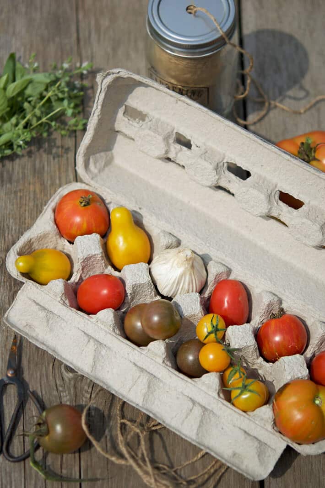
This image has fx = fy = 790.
the dark purple tomato at (61, 429) - width (millimeters): 37
the yellow tomato at (127, 240) aperture needed (millimeters): 35
true width of the round red tomato at (81, 214) (millimeters): 46
the jar label actual length (millimeters): 58
more distant of the jar label / the dark purple tomato at (61, 429): jar label
